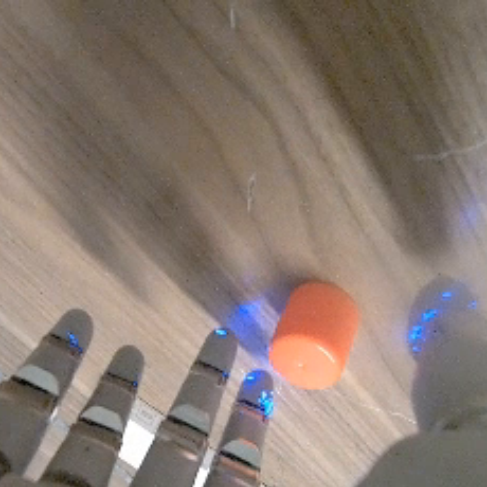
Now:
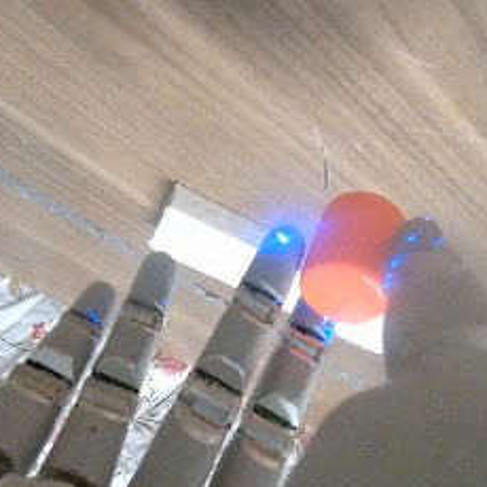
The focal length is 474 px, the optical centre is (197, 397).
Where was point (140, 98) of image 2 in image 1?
[92, 312]
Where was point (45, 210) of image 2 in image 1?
out of view
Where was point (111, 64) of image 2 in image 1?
[70, 282]
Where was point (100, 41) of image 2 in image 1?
[63, 264]
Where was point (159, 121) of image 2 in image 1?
[107, 333]
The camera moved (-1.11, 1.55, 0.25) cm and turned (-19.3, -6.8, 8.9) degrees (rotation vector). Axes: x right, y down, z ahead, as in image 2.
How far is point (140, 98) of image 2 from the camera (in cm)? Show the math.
Same point in image 1: (92, 312)
Lens distortion: small, but non-square pixels can throw off triangulation
Depth: about 21.8 cm
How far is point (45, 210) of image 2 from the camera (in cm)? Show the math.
Same point in image 1: out of view, so can't triangulate
Depth: about 36.5 cm
